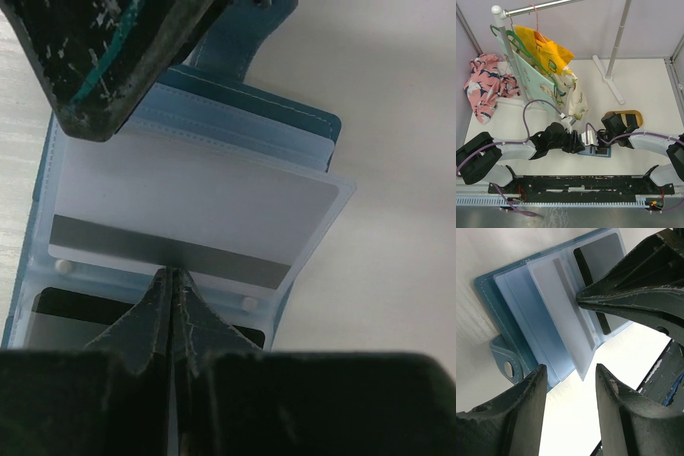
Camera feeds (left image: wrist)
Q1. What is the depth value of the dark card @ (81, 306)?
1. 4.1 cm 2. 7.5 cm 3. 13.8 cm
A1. 3. 13.8 cm

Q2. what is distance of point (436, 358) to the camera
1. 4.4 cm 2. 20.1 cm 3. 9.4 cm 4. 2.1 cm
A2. 2. 20.1 cm

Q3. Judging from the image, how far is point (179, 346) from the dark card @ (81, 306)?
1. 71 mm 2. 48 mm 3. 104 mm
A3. 1. 71 mm

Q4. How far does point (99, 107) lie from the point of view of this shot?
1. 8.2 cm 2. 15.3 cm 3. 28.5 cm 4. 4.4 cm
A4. 1. 8.2 cm

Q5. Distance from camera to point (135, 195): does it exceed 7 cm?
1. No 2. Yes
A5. 2. Yes

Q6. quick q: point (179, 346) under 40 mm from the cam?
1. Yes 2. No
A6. 2. No

